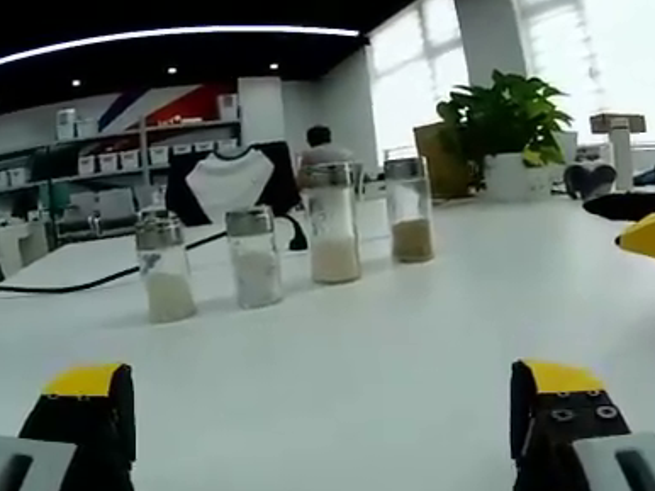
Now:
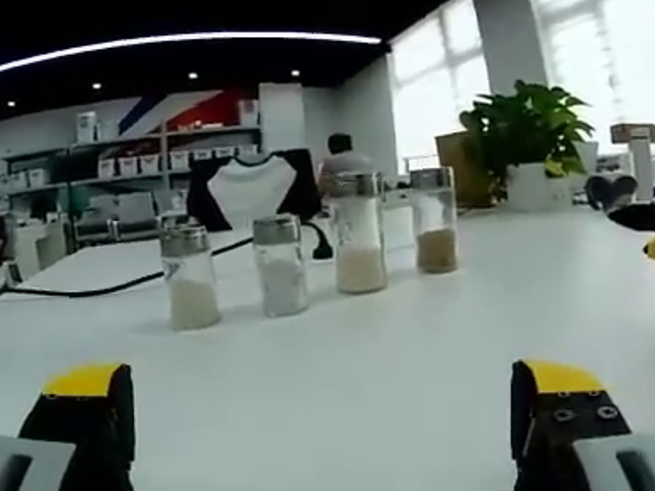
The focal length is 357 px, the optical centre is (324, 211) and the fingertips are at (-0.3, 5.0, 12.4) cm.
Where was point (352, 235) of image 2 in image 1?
[325, 225]
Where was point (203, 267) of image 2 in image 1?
[178, 260]
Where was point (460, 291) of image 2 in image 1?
[437, 281]
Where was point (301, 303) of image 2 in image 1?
[276, 294]
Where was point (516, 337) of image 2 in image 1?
[499, 328]
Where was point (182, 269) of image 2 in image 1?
[158, 263]
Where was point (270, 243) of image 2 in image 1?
[244, 235]
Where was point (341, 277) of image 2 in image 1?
[316, 268]
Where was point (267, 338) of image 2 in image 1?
[245, 330]
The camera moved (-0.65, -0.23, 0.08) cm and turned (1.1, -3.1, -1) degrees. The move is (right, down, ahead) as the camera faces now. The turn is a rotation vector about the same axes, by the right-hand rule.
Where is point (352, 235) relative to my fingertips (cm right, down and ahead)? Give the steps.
Same point in image 1: (325, 225)
Lens distortion: small
With the camera's turn undone = (325, 225) rotated by (-1.1, 3.1, 1) degrees = (344, 232)
Shift in x = 344 - 352 = -8 px, too small to triangulate
Estimated depth ~ 34.5 cm
Right of the camera = (x - centre x) * depth / focal length = (352 - 324) * 34.5 / 357 = 2.7 cm
Down from the camera = (y - centre y) * depth / focal length = (235 - 211) * 34.5 / 357 = 2.3 cm
Offset = (right, down, depth) - fingertips = (2.7, 2.3, 34.5) - (-0.3, 5.0, 12.4) = (3.0, -2.7, 22.1) cm
Between the fingers? no
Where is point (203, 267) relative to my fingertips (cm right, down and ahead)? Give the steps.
Same point in image 1: (178, 260)
Lens distortion: small
With the camera's turn undone = (178, 260) rotated by (-1.1, 3.1, 1) degrees = (199, 264)
Shift in x = 199 - 203 = -4 px, too small to triangulate
Estimated depth ~ 28.3 cm
Right of the camera ~ -10.1 cm
Down from the camera ~ 4.6 cm
Offset = (right, down, depth) - fingertips = (-10.1, 4.6, 28.3) - (-0.3, 5.0, 12.4) = (-9.8, -0.4, 15.9) cm
Between the fingers? no
